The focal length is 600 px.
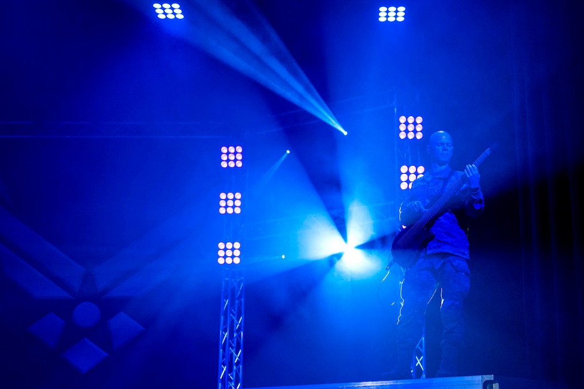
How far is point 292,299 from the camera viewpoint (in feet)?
28.4

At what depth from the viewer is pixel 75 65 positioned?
7.12 meters

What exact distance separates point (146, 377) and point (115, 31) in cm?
466

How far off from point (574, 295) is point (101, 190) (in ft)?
22.2

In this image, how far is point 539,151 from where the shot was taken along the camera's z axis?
4.37m

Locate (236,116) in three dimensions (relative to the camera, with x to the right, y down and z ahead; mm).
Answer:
(-784, -1113, 8572)

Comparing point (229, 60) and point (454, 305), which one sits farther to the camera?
point (229, 60)

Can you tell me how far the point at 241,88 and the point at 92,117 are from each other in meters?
2.06

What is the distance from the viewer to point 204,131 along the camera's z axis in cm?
812

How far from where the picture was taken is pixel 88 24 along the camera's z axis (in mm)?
6411

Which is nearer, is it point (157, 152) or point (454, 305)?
point (454, 305)

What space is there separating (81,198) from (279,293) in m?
3.19

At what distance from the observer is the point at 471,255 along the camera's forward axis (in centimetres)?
502

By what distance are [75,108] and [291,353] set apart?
4437mm

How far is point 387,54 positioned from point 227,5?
6.55 ft

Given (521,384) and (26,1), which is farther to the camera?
(26,1)

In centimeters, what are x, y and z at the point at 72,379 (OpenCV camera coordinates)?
(-301, 254, 825)

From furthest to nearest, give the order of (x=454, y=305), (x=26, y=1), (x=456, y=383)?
1. (x=26, y=1)
2. (x=454, y=305)
3. (x=456, y=383)

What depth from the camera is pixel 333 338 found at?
8.19 m

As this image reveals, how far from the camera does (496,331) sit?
4.84m

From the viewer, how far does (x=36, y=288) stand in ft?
27.7

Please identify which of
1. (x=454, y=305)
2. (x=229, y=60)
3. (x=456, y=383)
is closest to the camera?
(x=456, y=383)

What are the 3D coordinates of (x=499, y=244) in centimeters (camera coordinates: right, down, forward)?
(170, 41, 491)
